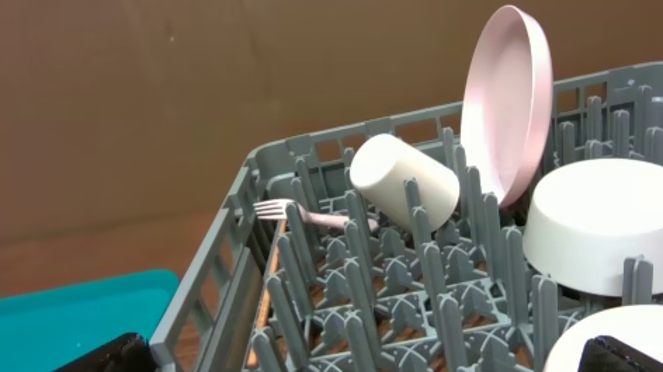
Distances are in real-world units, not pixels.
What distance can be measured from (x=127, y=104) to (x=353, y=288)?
440 mm

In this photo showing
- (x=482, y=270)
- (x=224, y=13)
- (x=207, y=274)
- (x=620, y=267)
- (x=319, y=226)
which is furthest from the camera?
(x=224, y=13)

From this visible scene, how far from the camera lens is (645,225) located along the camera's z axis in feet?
0.84

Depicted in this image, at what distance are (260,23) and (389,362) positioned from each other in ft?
1.41

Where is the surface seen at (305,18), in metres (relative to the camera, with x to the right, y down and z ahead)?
(-0.030, -0.203, 0.558)

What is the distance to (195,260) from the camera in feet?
1.09

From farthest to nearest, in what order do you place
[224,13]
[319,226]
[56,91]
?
[56,91]
[224,13]
[319,226]

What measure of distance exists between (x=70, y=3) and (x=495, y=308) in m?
0.59

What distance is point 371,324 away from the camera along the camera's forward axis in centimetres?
34.3

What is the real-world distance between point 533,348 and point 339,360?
0.426 feet

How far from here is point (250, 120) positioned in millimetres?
619

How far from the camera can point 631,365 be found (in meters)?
0.07

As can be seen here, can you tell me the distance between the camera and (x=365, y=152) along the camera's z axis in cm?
41.6

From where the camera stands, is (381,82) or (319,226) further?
(381,82)

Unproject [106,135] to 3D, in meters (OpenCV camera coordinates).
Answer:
(-0.307, -0.069, 0.648)

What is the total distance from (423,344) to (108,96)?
523 mm

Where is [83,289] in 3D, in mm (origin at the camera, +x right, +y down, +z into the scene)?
(-273, 115, 522)

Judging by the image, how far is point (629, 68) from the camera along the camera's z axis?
1.604ft

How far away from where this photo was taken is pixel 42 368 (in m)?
0.43

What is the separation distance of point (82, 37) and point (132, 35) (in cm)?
6.5

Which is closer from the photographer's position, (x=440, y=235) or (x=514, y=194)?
(x=514, y=194)

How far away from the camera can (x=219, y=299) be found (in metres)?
0.36

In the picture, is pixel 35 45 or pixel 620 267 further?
pixel 35 45
